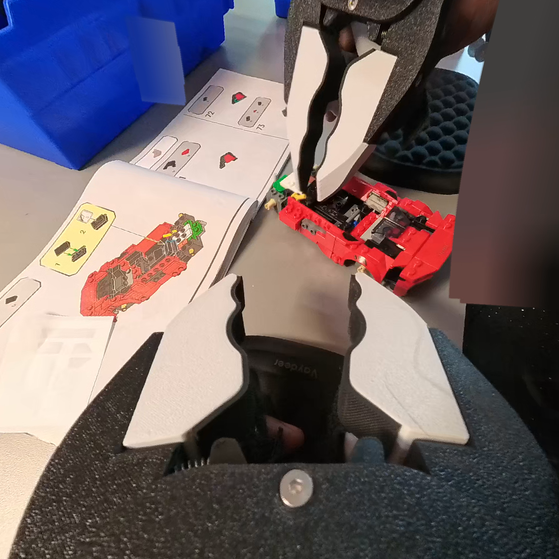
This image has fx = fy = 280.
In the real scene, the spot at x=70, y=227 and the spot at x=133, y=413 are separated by 20.6cm, point to point.
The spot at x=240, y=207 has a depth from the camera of 21.5cm.
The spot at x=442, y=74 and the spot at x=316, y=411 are 36.2cm apart.
